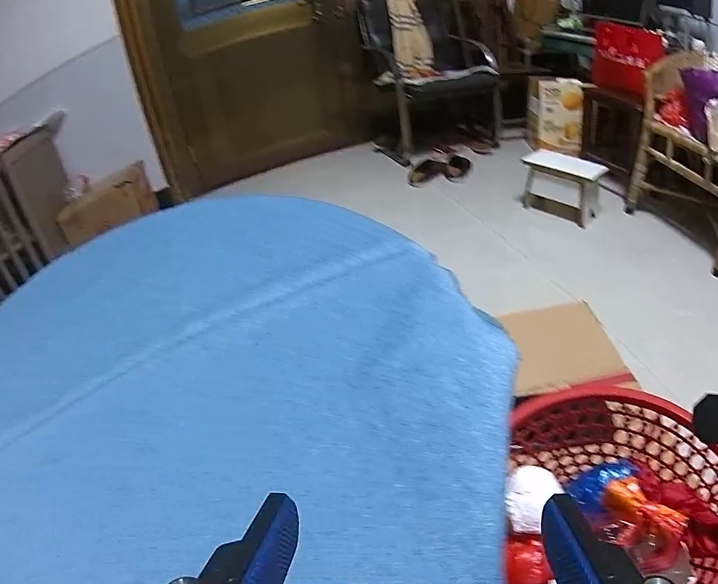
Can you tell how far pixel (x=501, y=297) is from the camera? 130.9 cm or so.
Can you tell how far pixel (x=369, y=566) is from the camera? 20.3 cm or so.
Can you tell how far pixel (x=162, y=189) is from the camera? 241.4 cm or so.
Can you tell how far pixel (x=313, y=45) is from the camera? 229.0 cm or so.
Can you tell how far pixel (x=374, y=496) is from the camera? 23.8 cm or so.
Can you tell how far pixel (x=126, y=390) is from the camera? 35.6 cm or so.
